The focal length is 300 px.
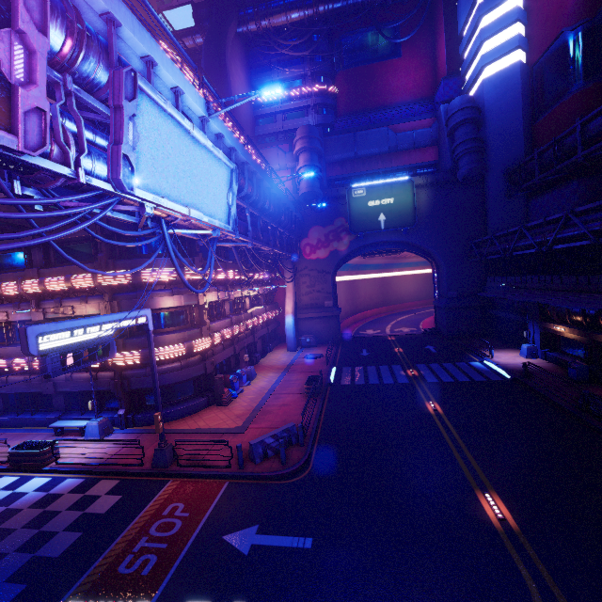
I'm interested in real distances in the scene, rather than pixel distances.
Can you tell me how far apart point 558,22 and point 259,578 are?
1638 inches

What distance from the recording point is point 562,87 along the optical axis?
83.1 feet

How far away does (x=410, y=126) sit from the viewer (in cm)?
3616

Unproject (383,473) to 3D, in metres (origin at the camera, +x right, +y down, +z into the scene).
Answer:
(3.33, 6.99, 12.20)

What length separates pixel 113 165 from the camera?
7562mm

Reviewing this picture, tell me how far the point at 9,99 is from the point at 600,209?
87.7ft

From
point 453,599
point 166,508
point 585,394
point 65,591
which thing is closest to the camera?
point 453,599

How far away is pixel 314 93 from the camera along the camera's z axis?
45.2m

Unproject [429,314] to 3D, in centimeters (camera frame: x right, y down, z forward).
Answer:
(2386, 253, 5594)

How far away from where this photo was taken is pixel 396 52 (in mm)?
43750

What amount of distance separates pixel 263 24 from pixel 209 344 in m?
46.1

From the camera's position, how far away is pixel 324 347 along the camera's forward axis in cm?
3534

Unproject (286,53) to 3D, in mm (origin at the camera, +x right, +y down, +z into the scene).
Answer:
(-2069, -35176, 42719)

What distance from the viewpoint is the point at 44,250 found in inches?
751

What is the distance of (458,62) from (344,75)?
15509 millimetres

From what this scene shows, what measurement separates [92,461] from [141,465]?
9.71 feet

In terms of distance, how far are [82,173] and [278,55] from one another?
5130 cm

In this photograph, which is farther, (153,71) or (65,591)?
(153,71)

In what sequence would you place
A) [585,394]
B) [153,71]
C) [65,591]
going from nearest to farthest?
[65,591], [153,71], [585,394]

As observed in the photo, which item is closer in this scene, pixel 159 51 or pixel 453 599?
pixel 453 599

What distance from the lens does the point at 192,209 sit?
35.7ft

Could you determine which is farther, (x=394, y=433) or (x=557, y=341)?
(x=557, y=341)

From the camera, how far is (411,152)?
3634 centimetres
